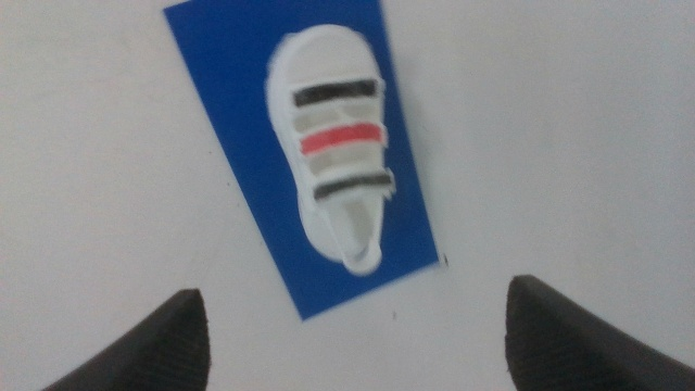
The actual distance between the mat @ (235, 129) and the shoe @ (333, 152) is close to six centimetres.
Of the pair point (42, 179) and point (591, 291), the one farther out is point (591, 291).
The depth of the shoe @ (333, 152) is twenty-two centimetres.
